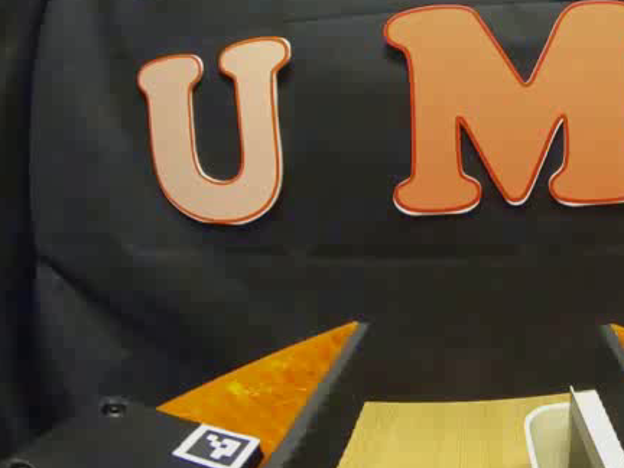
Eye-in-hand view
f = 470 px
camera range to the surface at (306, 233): 0.730 meters
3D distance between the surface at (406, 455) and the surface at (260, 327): 0.345 meters
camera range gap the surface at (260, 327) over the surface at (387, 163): 0.162 meters
